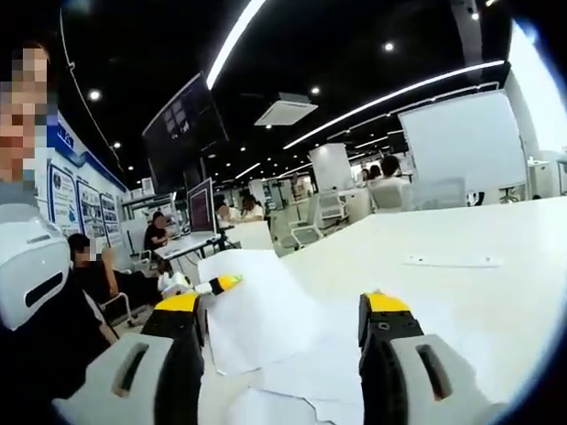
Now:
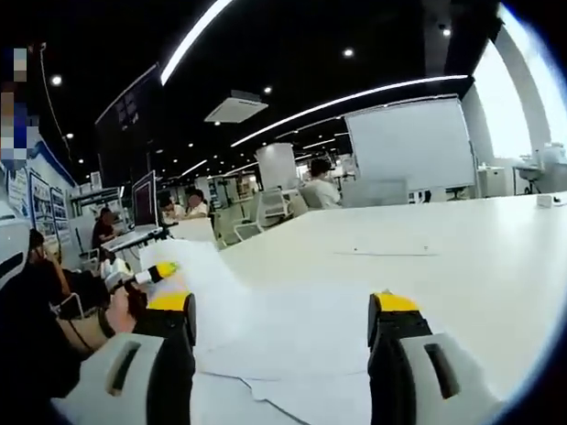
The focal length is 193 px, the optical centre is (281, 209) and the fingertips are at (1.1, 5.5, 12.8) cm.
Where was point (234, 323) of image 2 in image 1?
[301, 335]
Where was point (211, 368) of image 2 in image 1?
[273, 384]
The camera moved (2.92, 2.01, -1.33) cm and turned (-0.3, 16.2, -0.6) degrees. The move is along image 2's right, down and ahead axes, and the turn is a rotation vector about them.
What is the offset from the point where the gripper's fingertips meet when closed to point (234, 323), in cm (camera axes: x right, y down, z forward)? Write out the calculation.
Same point in image 1: (301, 335)
Lens distortion: too large to triangulate
Depth ≈ 28.0 cm
Right of the camera ≈ -7.9 cm
Down from the camera ≈ 19.3 cm
From the fingertips = (right, down, depth) − fingertips = (-7.9, 19.3, 28.0) − (1.1, 5.5, 12.8) = (-9.0, 13.8, 15.2) cm
Would the fingertips close on that exact spot? no
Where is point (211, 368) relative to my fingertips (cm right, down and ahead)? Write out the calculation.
Same point in image 1: (273, 384)
Lens distortion: too large to triangulate
Depth ≈ 17.8 cm
Right of the camera ≈ -9.4 cm
Down from the camera ≈ 21.1 cm
From the fingertips = (right, down, depth) − fingertips = (-9.4, 21.1, 17.8) − (1.1, 5.5, 12.8) = (-10.5, 15.6, 5.0) cm
Would the fingertips close on that exact spot? no
